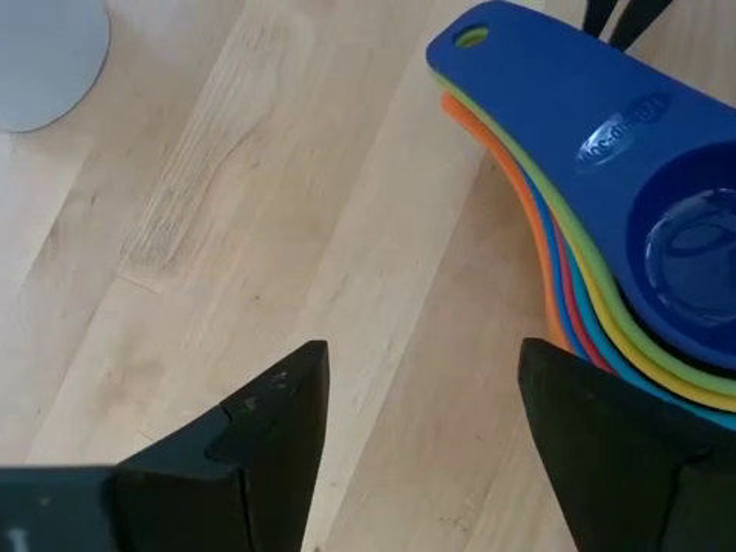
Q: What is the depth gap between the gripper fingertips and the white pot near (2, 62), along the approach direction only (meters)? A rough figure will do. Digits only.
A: 0.15
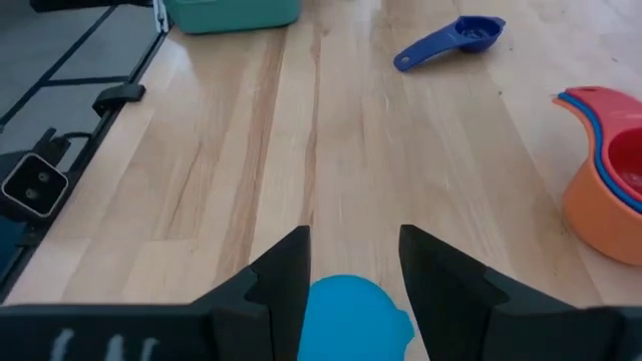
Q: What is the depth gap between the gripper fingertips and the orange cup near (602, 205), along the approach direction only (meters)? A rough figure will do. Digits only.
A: 0.08
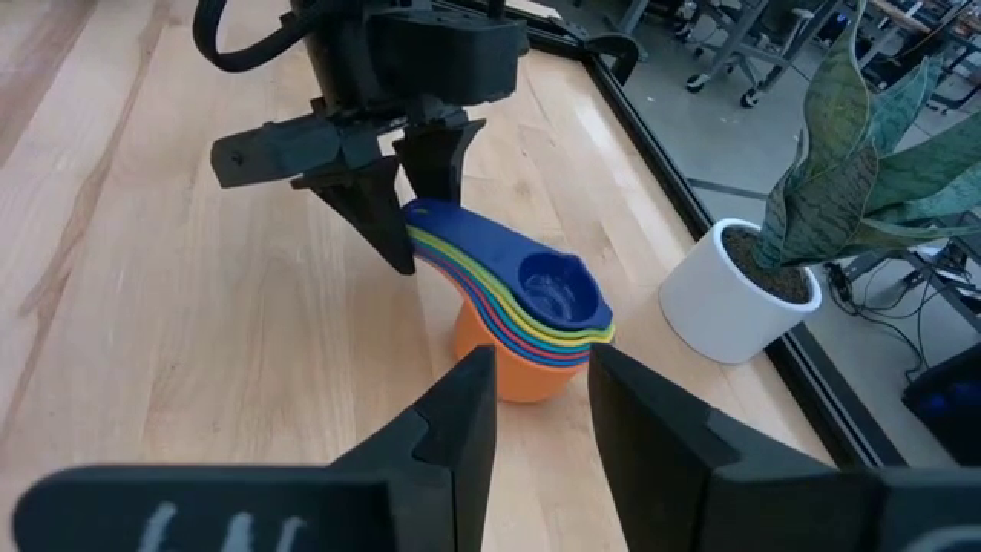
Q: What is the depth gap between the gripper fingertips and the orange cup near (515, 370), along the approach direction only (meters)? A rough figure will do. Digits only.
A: 0.12
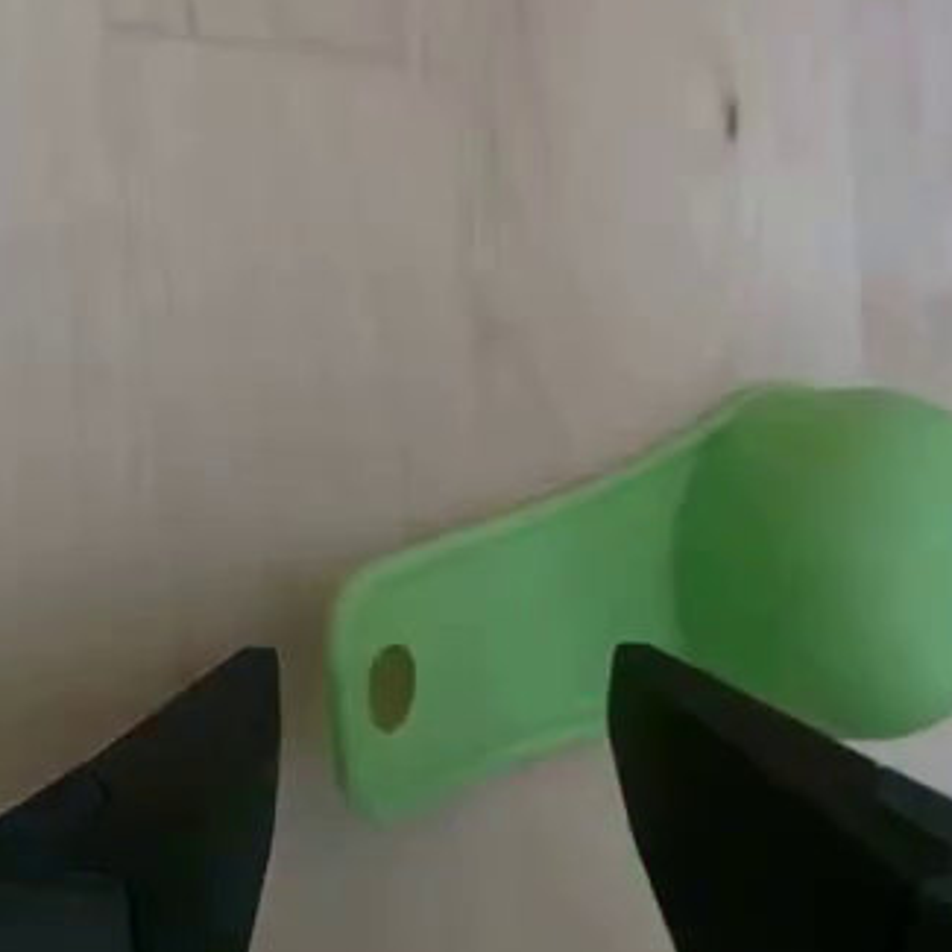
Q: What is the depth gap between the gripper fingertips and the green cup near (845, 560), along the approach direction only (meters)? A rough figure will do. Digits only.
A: 0.02
